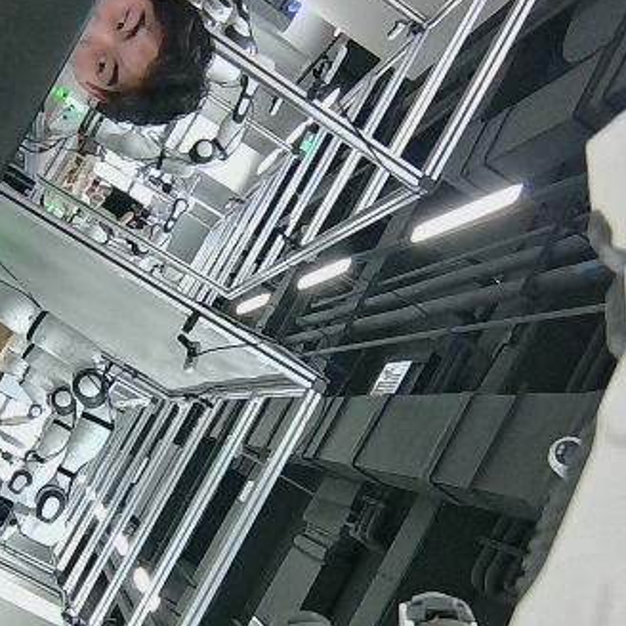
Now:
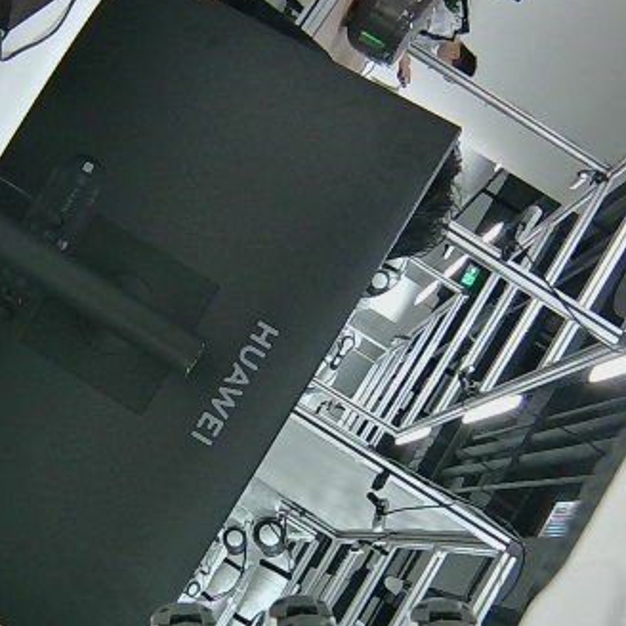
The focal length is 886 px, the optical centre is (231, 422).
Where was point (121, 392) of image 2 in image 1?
out of view
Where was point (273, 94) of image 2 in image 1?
out of view
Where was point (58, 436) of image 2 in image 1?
out of view
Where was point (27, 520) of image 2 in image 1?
out of view
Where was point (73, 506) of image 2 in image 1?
out of view
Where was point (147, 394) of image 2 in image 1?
out of view
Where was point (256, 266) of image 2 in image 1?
out of view
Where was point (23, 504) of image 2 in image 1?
out of view
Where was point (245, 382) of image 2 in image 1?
out of view
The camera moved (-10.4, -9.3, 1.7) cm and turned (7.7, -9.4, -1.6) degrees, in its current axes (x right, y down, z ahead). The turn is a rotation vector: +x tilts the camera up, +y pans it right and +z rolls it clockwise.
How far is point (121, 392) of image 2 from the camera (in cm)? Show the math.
Same point in image 1: out of view, so can't triangulate
Depth: about 70.4 cm
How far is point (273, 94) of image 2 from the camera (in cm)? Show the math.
Same point in image 1: out of view, so can't triangulate
Depth: about 71.3 cm
